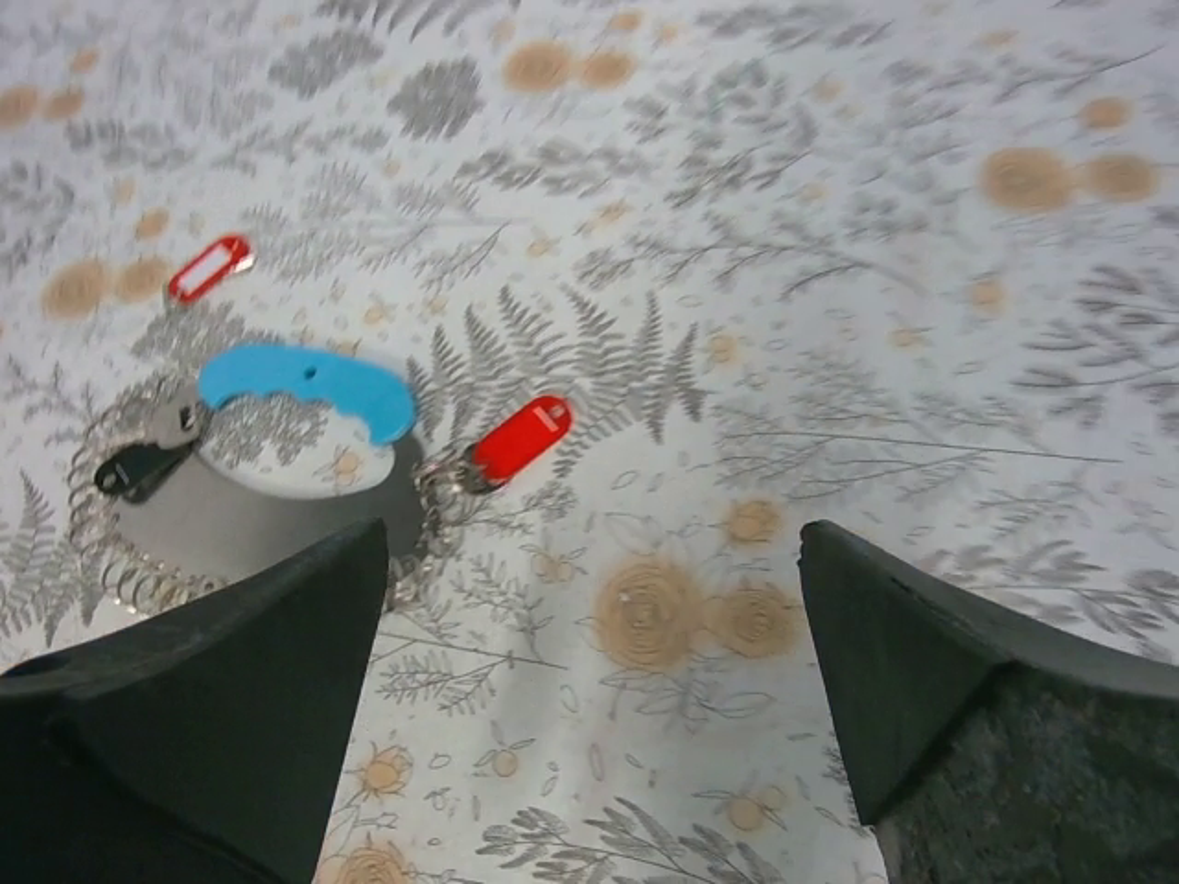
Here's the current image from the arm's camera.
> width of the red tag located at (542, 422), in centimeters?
Somewhere near 2.1 cm.
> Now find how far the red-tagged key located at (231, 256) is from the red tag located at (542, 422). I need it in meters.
Around 0.208 m.
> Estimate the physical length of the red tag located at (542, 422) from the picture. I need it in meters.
around 0.048 m
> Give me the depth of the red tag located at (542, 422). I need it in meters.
Estimated at 0.316 m.
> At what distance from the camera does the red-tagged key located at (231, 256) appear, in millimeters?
It's roughly 386 mm from the lens.
